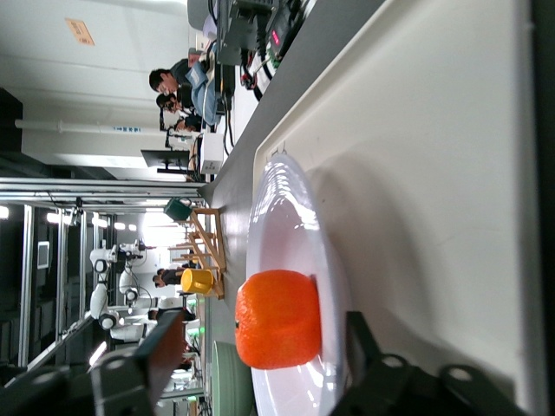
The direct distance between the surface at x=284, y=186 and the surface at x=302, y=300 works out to 8 centimetres.
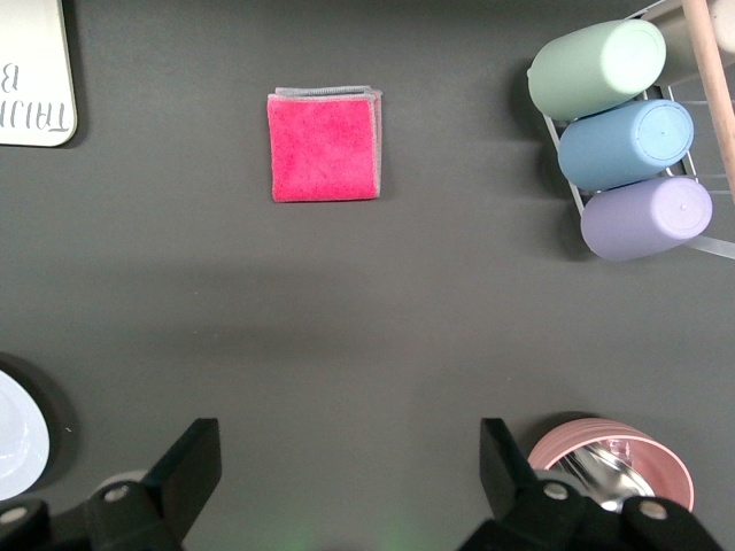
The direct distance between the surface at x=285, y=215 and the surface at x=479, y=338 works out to 28 centimetres.
